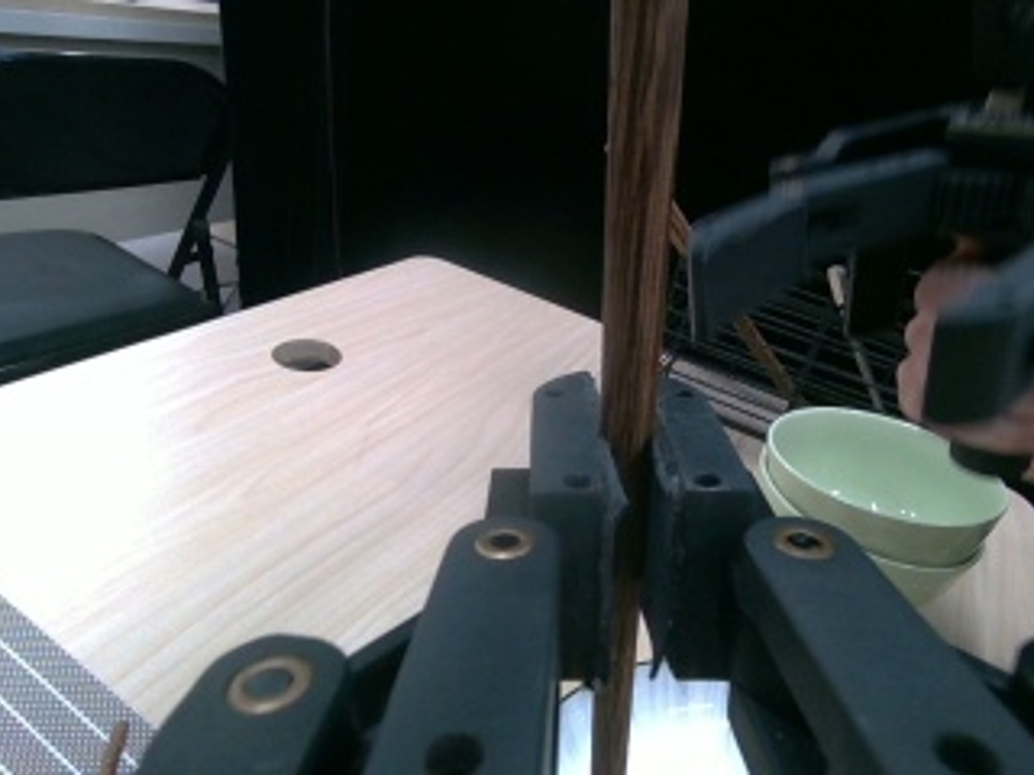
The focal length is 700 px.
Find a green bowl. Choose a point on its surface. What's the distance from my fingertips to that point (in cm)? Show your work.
Where the fingertips would meet: pixel (607, 433), depth ≈ 11.4 cm
Green bowl: pixel (861, 469), depth ≈ 42.0 cm
Forward = object depth - fingertip depth = 42.0 - 11.4 = 30.6 cm
Right of the fingertips ≈ 17.9 cm
Down from the fingertips ≈ 4.3 cm
Total distance = √(forward² + right² + down²) = √(30.6² + 17.9² + 4.3²) = 35.7 cm
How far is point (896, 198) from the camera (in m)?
0.18
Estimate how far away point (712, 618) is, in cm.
8.0
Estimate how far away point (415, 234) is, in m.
1.51
